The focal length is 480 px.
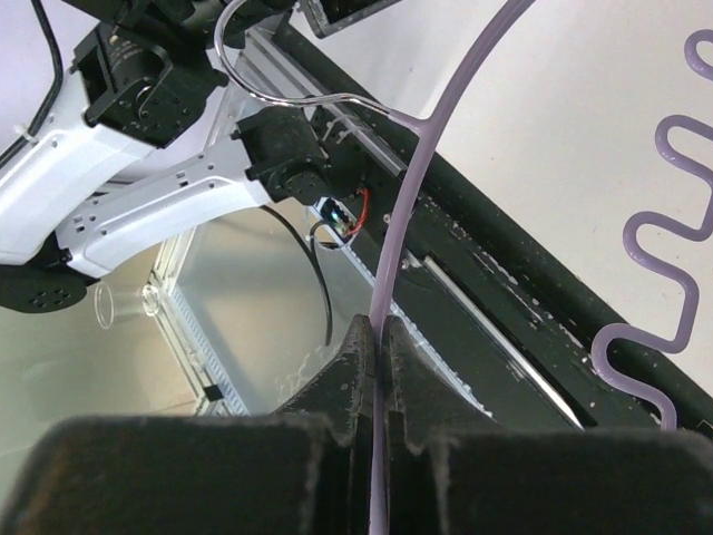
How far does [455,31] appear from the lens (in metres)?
0.48

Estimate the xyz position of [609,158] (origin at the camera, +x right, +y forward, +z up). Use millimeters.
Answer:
(209, 382, 90)

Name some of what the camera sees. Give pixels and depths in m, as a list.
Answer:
- wavy bar (676,226): 0.345 m

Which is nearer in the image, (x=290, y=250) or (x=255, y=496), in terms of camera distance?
(x=255, y=496)

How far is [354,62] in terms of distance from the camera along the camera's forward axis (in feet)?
1.89

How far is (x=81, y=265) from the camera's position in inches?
18.23

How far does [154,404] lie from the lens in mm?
1647

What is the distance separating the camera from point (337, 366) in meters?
0.10

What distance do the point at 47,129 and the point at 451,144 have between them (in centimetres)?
34.7

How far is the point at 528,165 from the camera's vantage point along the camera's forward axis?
0.43 meters

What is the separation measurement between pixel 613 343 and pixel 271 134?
0.36 meters

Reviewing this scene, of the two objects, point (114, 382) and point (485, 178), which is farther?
point (114, 382)

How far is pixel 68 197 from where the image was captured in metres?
0.39

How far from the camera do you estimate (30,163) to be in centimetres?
36.2

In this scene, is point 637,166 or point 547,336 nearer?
point 637,166

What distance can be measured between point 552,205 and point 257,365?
0.51 meters

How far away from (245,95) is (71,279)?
15.41 inches

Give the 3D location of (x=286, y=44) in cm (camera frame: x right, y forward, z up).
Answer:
(-9.5, 66.9, 30.9)
